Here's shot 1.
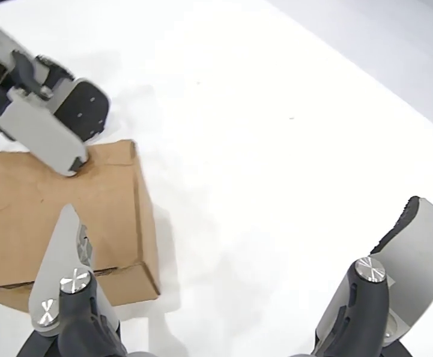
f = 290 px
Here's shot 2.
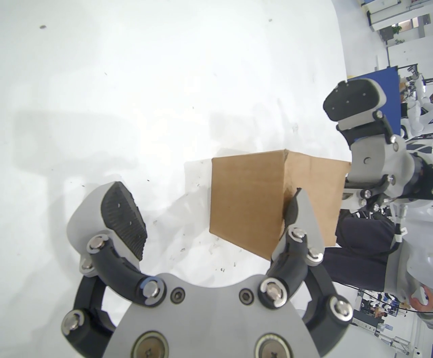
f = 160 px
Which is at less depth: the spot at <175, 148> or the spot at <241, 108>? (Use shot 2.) The spot at <175, 148>.
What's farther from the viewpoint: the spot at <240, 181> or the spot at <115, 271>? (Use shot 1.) The spot at <240, 181>, I'd say.
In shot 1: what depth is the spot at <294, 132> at The depth is 294mm.
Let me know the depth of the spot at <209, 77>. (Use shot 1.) I'd say 333mm.
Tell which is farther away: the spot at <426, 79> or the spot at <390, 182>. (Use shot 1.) The spot at <426, 79> is more distant.
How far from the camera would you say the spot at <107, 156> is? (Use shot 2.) That's 113mm.
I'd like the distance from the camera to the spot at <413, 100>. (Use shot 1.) It's roughly 1351mm from the lens.
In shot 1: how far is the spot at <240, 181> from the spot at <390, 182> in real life Roughly 145mm.
